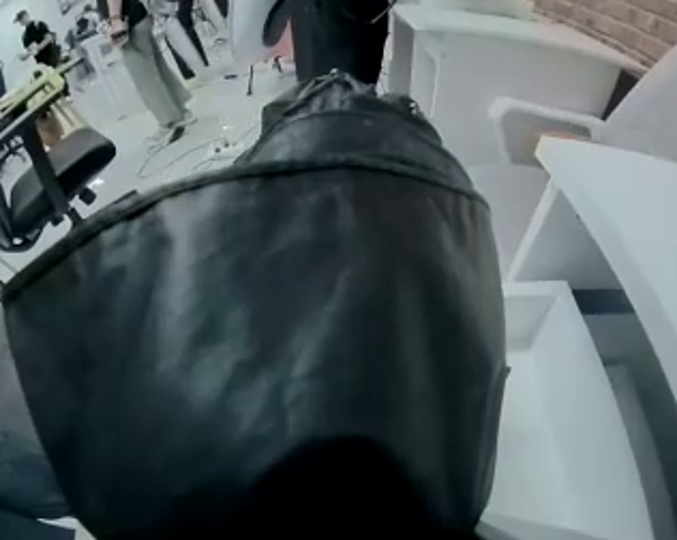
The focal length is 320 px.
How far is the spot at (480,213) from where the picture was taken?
Estimated at 9.6 cm.

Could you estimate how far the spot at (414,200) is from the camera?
7.6 cm or so.

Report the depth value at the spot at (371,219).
Estimated at 6.8 cm.

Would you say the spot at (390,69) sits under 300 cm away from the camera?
Yes

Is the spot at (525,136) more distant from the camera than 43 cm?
Yes

